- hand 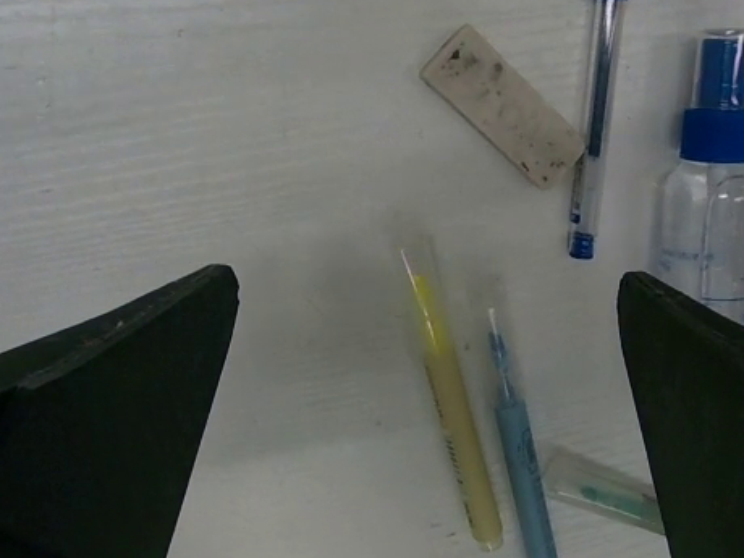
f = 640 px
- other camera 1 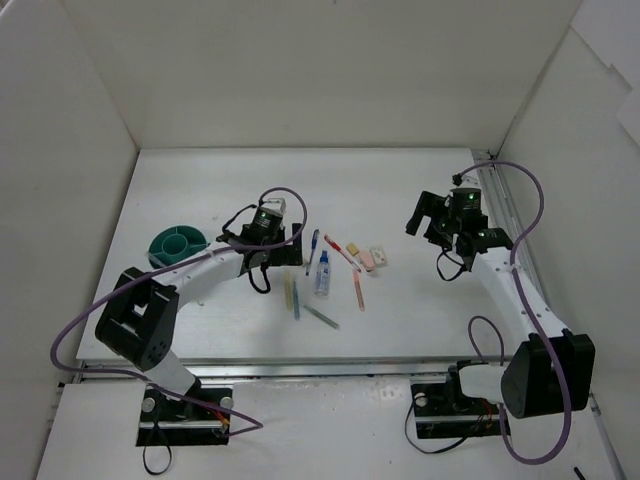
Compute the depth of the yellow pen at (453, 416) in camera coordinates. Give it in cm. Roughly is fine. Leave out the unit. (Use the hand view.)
22
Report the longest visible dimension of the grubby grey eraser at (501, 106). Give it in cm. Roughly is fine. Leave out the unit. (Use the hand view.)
6
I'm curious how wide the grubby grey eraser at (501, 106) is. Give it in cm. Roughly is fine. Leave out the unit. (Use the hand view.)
2
